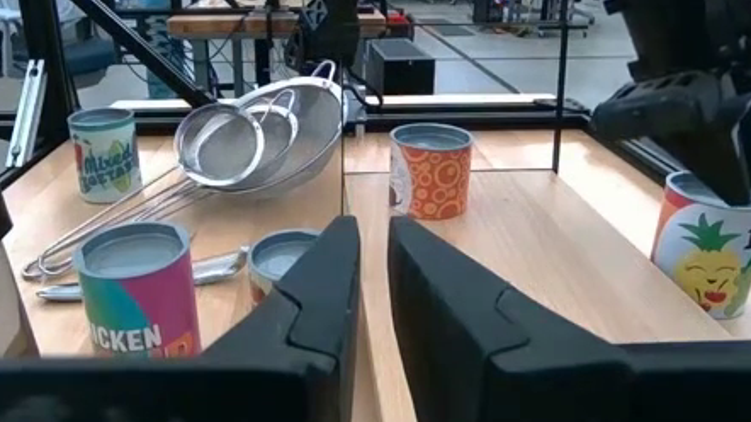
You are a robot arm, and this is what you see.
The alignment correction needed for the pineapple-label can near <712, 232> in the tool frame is 25 cm right and 12 cm down.
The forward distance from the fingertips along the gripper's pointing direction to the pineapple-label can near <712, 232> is 23 cm.
